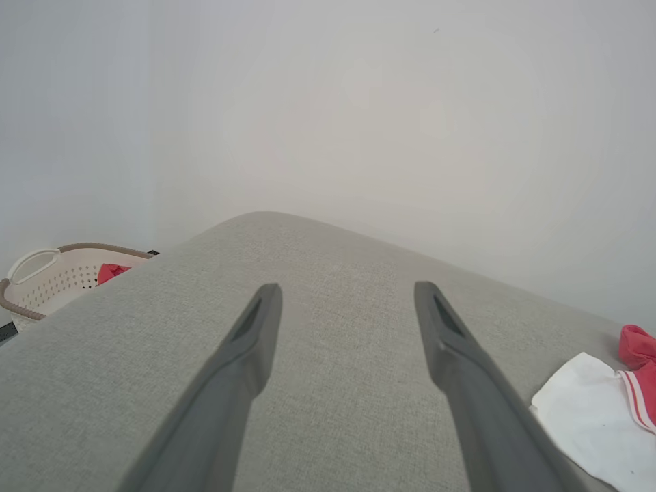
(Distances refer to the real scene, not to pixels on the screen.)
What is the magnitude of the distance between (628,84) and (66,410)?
814mm

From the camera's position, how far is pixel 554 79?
525 mm

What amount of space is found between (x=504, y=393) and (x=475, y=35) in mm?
642

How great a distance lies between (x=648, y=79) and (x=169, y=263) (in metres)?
0.762

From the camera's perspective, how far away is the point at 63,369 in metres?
0.263

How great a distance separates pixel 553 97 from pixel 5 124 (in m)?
0.902

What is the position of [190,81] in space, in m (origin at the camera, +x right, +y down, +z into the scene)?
(-0.296, -0.354, 0.728)

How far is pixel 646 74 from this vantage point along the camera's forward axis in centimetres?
48.1

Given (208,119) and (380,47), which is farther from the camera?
(208,119)

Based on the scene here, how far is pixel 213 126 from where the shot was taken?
2.492ft

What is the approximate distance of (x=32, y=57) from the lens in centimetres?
54.0

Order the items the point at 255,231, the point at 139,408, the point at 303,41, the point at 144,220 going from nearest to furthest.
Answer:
the point at 139,408, the point at 255,231, the point at 303,41, the point at 144,220

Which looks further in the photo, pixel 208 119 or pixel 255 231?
pixel 208 119

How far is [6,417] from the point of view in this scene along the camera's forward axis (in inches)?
9.10

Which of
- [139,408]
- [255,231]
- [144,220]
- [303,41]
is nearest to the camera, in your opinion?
[139,408]

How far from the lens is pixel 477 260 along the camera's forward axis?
2.317 feet

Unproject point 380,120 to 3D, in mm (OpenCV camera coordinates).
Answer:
(103, -245, 642)

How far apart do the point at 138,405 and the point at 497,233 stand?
65.7 centimetres

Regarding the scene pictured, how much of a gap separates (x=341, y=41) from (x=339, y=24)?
28 millimetres

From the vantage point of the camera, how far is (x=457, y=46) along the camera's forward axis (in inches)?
21.54

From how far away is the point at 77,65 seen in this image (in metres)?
0.613

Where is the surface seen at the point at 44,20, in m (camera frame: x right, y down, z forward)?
(-0.459, -0.364, 0.535)

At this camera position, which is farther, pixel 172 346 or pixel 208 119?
pixel 208 119
